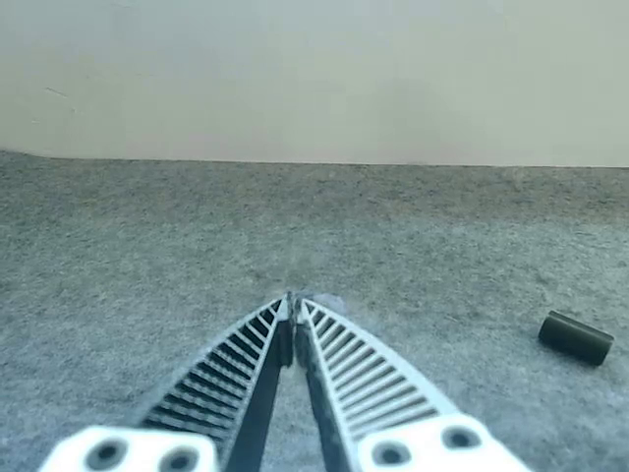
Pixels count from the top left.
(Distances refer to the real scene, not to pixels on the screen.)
d(point (510, 286), point (389, 207)) = 13 centimetres.
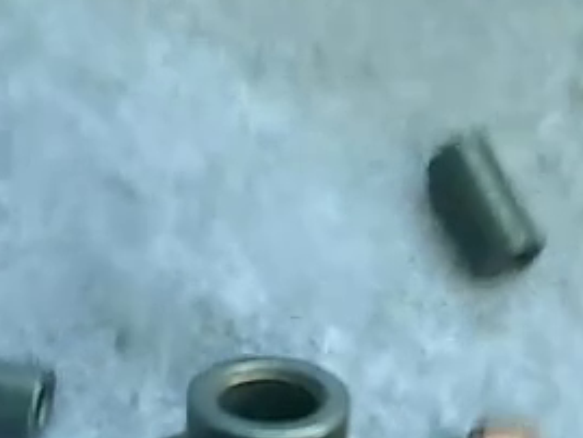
d(point (321, 319), point (66, 209)) = 7 centimetres.
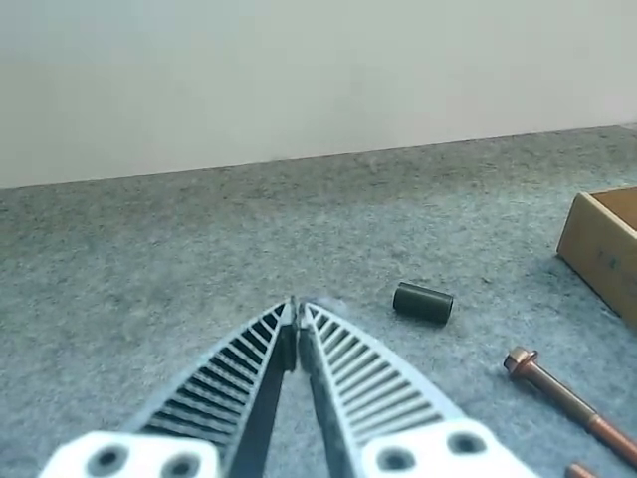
d(point (146, 126), point (475, 270)) = 33 centimetres.
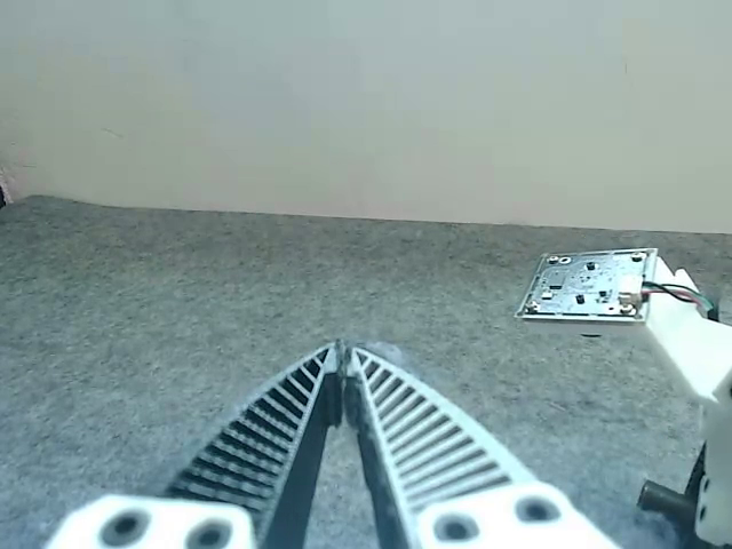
d(point (709, 292), point (697, 74)) = 16 centimetres.
